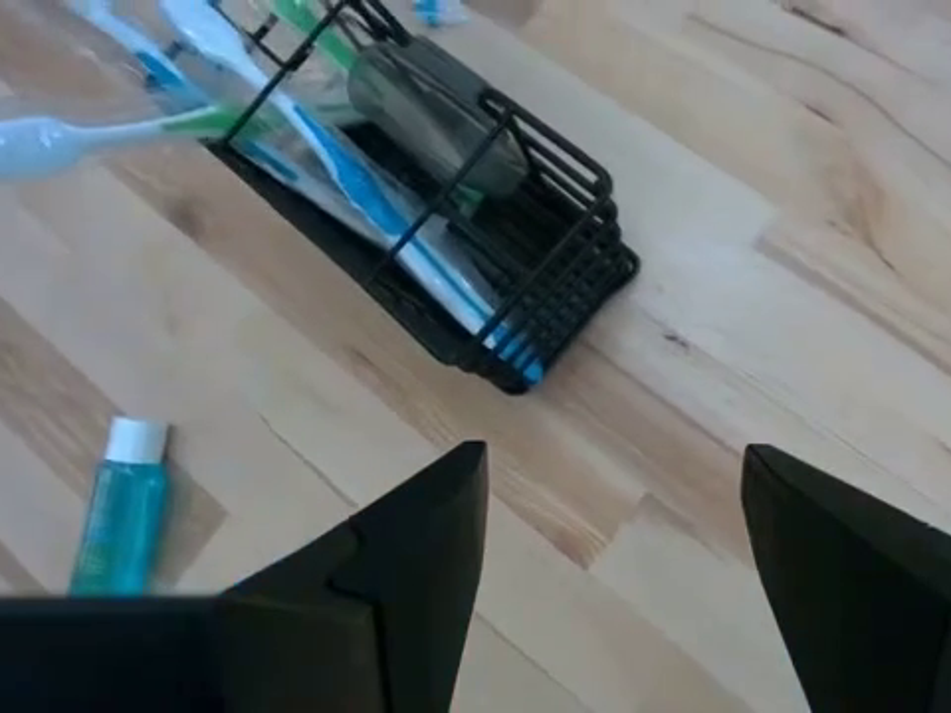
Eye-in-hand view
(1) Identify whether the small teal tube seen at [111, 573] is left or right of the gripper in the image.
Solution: left
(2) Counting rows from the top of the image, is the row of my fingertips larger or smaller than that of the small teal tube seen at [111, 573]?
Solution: smaller
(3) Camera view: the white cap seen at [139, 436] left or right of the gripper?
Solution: left
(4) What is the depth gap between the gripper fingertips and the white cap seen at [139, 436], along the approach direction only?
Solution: 16.7 cm
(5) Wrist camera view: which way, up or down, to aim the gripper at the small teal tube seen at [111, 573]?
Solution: down
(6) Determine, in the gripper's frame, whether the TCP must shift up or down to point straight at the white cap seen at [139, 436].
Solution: down
